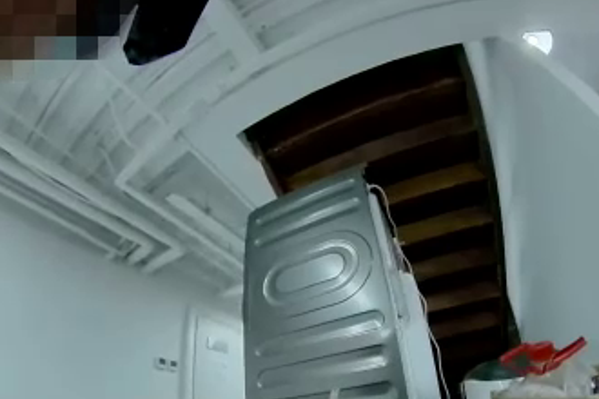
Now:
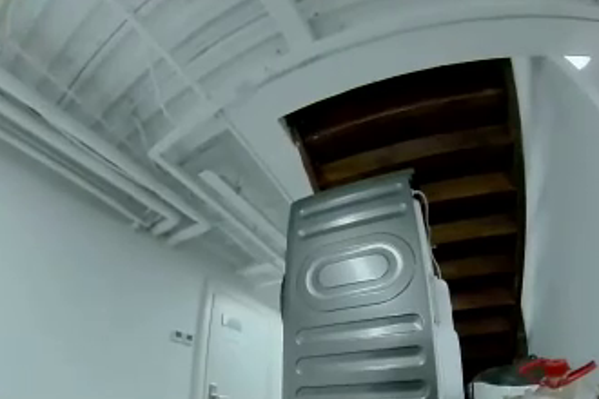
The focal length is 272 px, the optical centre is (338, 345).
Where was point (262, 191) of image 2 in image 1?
[231, 210]
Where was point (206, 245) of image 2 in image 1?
[184, 270]
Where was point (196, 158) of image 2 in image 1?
[164, 183]
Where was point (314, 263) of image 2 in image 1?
[271, 271]
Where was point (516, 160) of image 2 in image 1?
[482, 148]
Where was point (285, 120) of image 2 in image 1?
[245, 135]
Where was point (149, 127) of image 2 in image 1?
[115, 157]
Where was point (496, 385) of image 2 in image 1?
[485, 381]
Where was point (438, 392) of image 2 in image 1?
[408, 393]
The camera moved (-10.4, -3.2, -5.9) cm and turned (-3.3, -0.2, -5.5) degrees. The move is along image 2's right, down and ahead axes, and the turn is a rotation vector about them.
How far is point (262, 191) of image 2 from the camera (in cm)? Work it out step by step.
In image 1: (231, 210)
Lens distortion: too large to triangulate
Depth by eye ≈ 191.6 cm
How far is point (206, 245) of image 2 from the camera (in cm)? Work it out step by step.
In image 1: (184, 270)
Lens distortion: too large to triangulate
Depth by eye ≈ 231.9 cm
